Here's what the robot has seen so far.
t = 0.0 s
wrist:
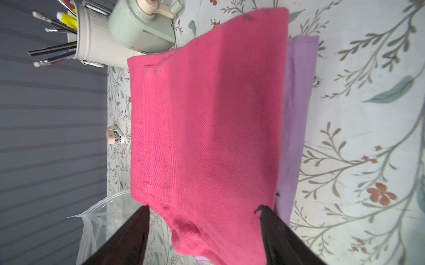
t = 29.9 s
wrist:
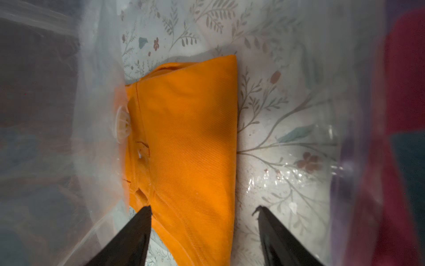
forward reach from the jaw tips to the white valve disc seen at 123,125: 5 in
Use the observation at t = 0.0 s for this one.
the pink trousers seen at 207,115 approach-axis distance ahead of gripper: 3 in
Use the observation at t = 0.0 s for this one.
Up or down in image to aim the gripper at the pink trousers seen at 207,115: up
